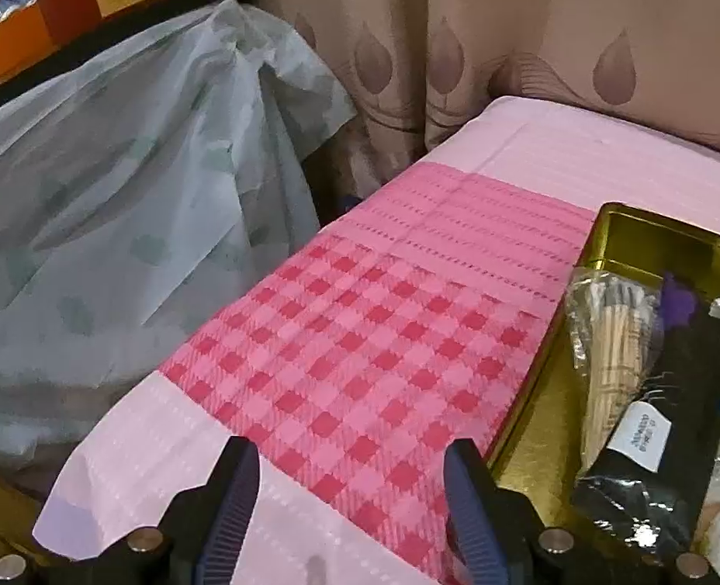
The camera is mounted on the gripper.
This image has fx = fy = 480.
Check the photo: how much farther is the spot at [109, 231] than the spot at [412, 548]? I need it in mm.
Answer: 444 mm.
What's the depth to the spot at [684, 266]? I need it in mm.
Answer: 263 mm.
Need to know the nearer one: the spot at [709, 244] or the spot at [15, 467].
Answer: The spot at [709, 244].
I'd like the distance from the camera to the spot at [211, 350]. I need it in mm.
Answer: 295 mm.
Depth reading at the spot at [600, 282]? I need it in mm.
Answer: 212 mm.
